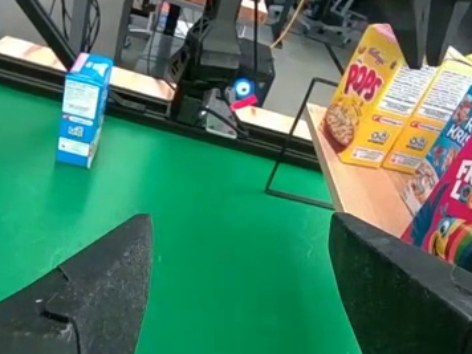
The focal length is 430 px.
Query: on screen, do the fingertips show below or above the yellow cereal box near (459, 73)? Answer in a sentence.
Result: The fingertips appear below the yellow cereal box near (459, 73) in the frame.
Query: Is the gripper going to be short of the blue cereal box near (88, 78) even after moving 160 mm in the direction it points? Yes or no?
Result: Yes
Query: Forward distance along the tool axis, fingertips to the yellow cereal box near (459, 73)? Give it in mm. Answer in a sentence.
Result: Measured along the approach axis, the fingertips are short of the yellow cereal box near (459, 73) by 300 mm.
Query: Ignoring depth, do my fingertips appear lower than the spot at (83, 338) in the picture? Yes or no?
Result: No.
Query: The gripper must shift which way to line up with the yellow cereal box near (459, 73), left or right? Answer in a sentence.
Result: To center on the yellow cereal box near (459, 73), the arm must translate right.
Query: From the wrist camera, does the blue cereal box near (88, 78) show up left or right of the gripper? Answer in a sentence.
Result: Relative to the end effector, the blue cereal box near (88, 78) falls on the left.
